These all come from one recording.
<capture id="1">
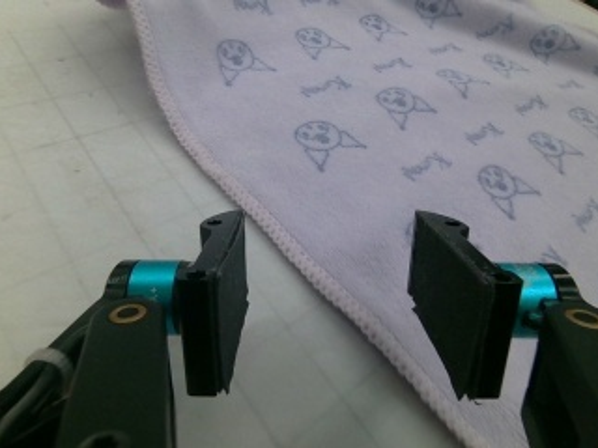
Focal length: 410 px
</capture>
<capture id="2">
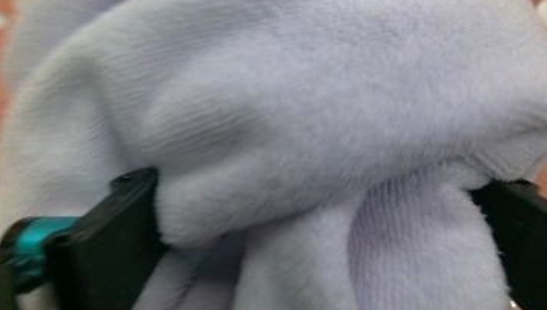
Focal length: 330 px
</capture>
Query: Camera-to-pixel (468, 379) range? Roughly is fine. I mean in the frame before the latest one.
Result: From the lens, pixel (468, 379) is about 7 cm away.
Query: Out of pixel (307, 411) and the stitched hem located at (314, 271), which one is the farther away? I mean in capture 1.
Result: Of pixel (307, 411) and the stitched hem located at (314, 271), the more distant from the viewpoint is the stitched hem located at (314, 271).
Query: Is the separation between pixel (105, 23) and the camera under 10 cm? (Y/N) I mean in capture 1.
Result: N
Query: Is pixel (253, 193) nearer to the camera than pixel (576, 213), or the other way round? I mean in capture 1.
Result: Comparing pixel (576, 213) and pixel (253, 193), the smaller distance from the camera belongs to pixel (253, 193).
